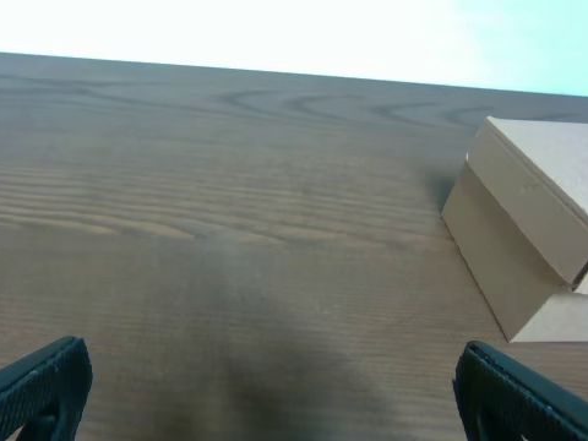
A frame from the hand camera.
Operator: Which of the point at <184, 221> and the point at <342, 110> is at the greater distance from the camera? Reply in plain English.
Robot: The point at <342, 110> sits farther back.
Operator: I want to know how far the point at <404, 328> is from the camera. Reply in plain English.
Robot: 27.9 cm.
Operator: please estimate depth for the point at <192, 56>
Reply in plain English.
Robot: Estimated at 56.4 cm.
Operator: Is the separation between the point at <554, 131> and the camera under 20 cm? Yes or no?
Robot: No
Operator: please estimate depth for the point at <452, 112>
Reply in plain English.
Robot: 54.3 cm or so.
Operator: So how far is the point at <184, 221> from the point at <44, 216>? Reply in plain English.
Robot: Around 11.5 cm.
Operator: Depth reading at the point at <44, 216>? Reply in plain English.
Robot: I'd say 31.8 cm.
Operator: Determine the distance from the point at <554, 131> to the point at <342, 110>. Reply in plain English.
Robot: It's about 25.6 cm.
